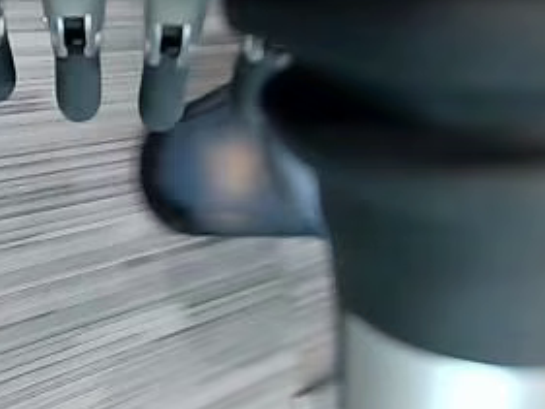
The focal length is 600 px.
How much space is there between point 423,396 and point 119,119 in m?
0.615

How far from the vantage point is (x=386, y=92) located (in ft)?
0.210

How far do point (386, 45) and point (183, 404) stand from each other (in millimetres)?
705

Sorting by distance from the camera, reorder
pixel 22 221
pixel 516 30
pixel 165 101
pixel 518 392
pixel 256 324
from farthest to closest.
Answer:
pixel 256 324 → pixel 22 221 → pixel 165 101 → pixel 518 392 → pixel 516 30

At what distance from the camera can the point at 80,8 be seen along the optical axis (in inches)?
6.17

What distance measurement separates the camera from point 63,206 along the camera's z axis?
61.1 cm

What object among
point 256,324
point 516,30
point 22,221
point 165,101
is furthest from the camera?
point 256,324

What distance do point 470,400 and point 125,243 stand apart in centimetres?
60.8

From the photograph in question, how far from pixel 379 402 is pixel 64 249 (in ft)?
1.873

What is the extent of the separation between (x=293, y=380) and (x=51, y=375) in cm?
34.8

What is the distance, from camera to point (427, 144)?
6.5 cm

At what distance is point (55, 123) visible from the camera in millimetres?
606

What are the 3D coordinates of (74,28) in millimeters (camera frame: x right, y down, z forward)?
(-56, -50, 165)

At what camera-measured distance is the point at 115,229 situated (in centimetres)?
65.2

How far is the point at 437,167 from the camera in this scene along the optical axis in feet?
0.212

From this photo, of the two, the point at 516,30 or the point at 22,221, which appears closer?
the point at 516,30

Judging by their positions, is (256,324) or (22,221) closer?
(22,221)

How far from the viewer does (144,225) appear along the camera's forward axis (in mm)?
676

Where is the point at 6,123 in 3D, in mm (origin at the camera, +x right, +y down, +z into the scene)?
(-265, -82, 572)

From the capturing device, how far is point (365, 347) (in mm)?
88

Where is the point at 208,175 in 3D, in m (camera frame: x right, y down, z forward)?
(-0.073, -0.032, 0.673)

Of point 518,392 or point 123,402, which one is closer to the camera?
point 518,392

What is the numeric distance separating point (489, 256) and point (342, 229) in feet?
0.057
